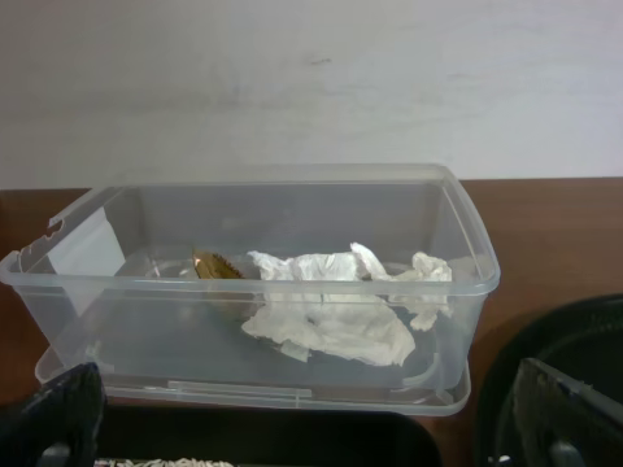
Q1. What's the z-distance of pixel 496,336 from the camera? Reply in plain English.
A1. I'd say 34.0 centimeters.

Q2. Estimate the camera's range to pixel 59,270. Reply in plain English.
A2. Roughly 32.0 centimeters from the viewpoint.

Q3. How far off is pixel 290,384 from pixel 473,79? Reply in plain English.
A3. About 45.7 centimeters.

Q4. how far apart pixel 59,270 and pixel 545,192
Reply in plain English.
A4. The distance is about 57.3 centimeters.

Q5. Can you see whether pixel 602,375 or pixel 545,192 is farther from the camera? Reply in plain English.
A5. Pixel 545,192 is farther.

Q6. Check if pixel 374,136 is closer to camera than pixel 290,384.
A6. No.

